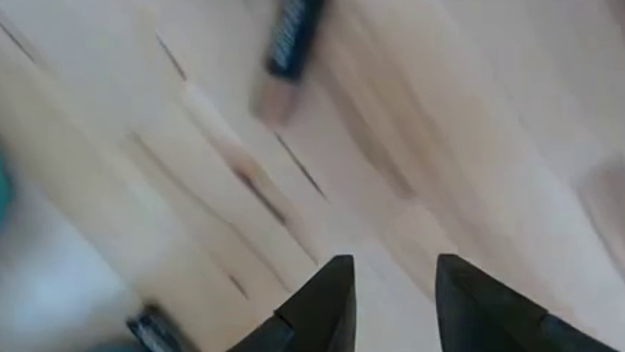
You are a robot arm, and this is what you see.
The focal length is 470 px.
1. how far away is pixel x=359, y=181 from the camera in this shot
It's roughly 17.3 centimeters from the lens.
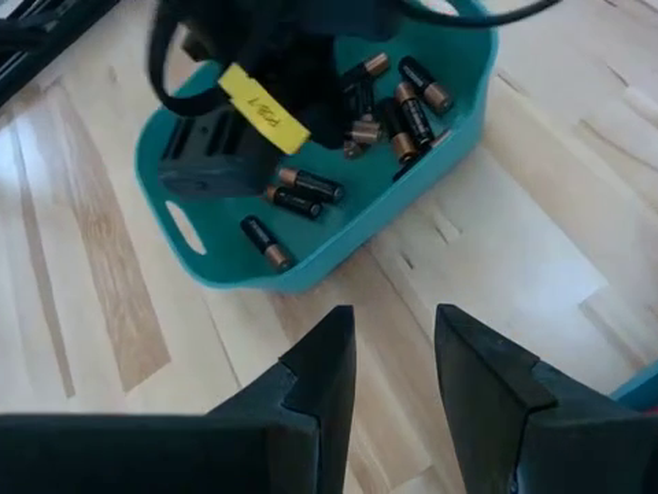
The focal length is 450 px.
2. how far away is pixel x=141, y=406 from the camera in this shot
It's roughly 32.3 centimeters from the lens.
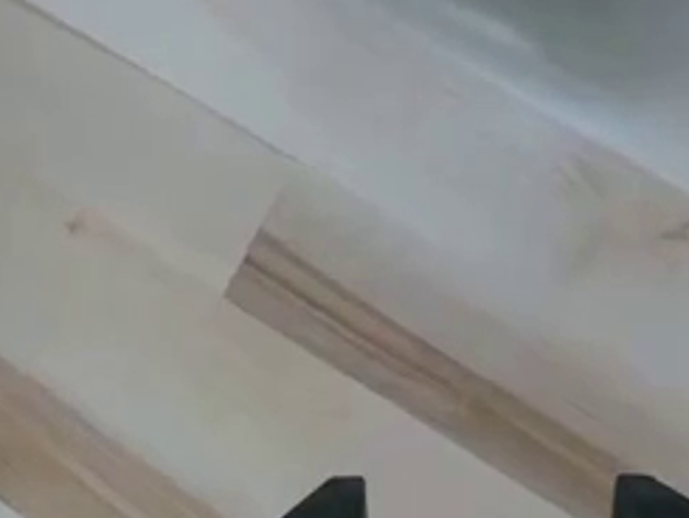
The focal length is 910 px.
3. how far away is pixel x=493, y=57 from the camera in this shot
It's roughly 24.7 centimeters from the lens.
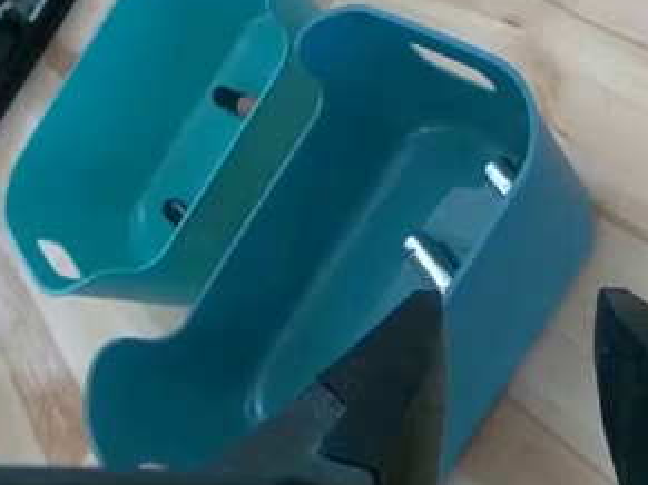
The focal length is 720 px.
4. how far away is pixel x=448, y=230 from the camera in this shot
It's roughly 31.3 centimeters from the lens.
